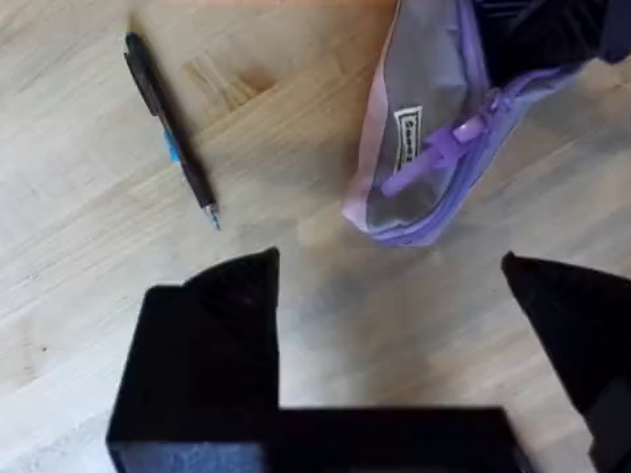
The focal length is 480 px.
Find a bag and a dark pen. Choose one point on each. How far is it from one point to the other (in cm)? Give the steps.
Bag: at (479, 54), depth ≈ 24.2 cm
Dark pen: at (136, 54), depth ≈ 32.9 cm
Difference in the image plane ≈ 20.2 cm
Depth difference = 32.9 - 24.2 = 8.7 cm
Straight-line distance = sqrt(difference in the image plane^2 + depth difference^2) = sqrt(20.2^2 + 8.7^2) = 22.0 cm
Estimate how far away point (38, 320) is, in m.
0.362
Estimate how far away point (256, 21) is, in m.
0.332
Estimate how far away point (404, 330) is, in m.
0.347
